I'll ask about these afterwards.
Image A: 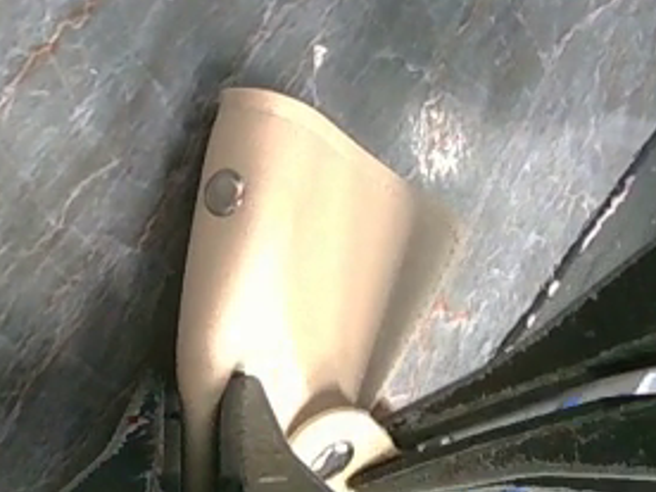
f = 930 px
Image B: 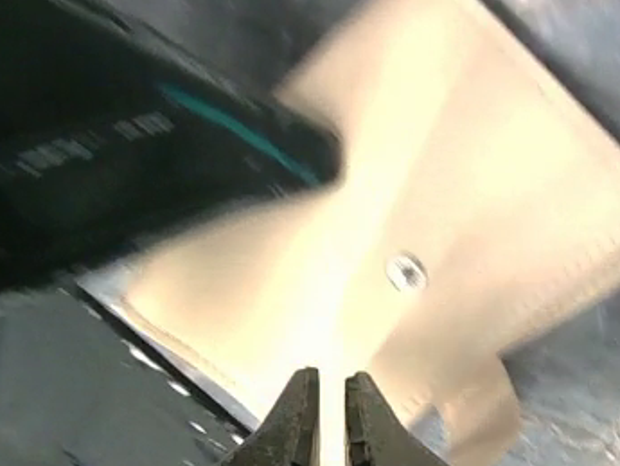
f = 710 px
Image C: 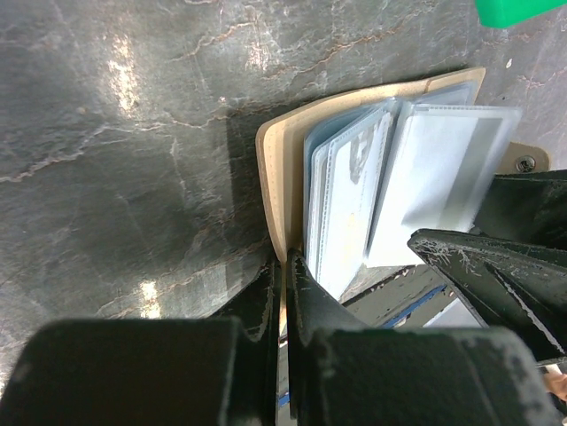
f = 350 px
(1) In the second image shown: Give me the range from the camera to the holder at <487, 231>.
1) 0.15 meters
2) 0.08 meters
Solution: 1
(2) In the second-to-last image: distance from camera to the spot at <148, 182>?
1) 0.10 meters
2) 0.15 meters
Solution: 2
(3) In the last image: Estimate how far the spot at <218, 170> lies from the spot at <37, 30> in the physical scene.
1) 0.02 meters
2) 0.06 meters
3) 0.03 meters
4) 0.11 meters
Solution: 2
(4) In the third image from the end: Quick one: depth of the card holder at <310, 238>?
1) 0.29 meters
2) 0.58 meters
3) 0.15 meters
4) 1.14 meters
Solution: 3
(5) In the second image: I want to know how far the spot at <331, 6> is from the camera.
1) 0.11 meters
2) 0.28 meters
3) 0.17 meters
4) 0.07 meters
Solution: 3
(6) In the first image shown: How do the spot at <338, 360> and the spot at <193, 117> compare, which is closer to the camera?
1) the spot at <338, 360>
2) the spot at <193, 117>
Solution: 2
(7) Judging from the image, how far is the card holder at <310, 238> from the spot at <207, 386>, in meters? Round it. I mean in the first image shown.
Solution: 0.03 meters
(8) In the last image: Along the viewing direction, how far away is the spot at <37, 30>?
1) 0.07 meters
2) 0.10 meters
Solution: 1
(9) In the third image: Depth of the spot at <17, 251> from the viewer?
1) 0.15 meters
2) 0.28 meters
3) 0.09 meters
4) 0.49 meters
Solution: 3
